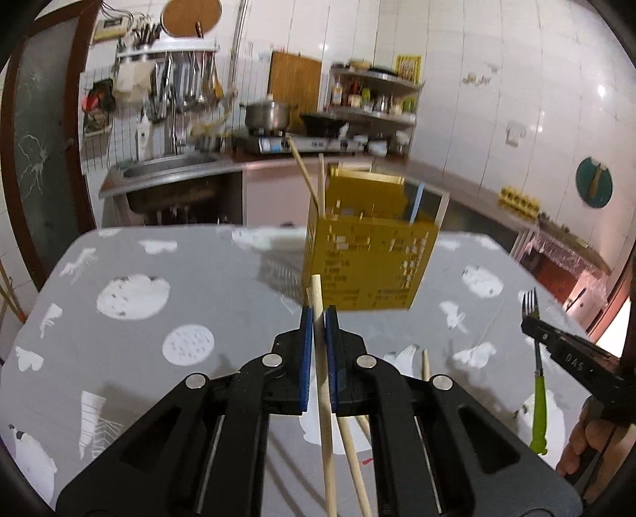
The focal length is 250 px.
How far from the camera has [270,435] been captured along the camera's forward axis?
167 millimetres

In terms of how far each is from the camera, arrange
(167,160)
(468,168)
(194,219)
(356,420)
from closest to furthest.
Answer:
1. (356,420)
2. (167,160)
3. (194,219)
4. (468,168)

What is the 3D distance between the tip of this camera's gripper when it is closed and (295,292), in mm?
206

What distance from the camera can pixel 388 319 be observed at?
1.014 ft

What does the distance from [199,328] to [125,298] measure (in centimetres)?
13.1

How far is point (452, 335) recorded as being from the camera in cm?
29.0

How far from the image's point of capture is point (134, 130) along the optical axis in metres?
0.944

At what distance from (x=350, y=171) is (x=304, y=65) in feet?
5.459

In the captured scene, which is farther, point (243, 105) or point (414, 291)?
point (243, 105)

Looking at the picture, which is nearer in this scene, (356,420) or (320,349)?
(320,349)

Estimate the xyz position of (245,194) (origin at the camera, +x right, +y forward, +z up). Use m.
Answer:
(-0.329, 1.066, 0.267)

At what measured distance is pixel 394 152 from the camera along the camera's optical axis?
1825 millimetres

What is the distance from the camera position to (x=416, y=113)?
1.679 metres

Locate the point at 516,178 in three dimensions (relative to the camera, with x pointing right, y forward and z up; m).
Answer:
(1.403, 1.260, 0.528)

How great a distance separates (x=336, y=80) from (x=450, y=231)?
1448mm

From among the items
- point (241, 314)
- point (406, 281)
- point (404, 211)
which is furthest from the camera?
point (404, 211)

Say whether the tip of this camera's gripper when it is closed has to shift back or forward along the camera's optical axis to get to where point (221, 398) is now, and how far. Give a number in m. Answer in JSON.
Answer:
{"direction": "back", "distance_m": 0.069}

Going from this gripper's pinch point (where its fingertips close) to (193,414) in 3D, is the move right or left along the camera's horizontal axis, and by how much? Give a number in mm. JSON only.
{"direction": "left", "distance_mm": 33}

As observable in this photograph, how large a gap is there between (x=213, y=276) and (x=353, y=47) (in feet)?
7.314

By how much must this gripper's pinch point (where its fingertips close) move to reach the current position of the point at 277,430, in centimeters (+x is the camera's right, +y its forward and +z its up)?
(-3.6, 4.2, -12.0)

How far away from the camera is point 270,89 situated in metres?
1.354

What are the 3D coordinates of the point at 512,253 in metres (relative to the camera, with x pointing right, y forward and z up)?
(1.026, 0.999, -0.001)

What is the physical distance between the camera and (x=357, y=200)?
31.9 cm

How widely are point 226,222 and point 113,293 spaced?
3.476 feet

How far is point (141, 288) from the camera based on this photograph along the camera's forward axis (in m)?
0.282

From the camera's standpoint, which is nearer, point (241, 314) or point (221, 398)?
point (221, 398)

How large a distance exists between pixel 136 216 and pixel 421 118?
206.4cm
